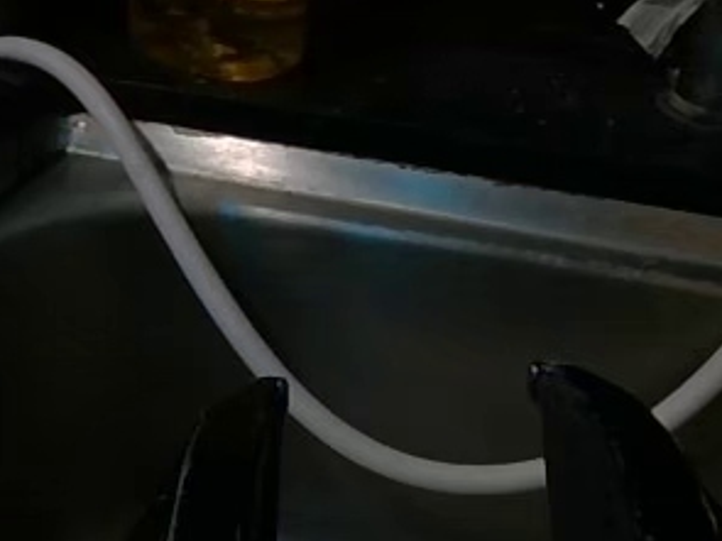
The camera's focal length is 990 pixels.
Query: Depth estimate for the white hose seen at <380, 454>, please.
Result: approximately 36.6 cm
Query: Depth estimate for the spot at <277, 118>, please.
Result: approximately 38.8 cm
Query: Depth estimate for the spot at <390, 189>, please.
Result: approximately 37.2 cm
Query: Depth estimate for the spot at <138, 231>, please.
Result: approximately 37.5 cm
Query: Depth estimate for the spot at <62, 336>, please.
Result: approximately 37.3 cm
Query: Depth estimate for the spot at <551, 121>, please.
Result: approximately 38.7 cm
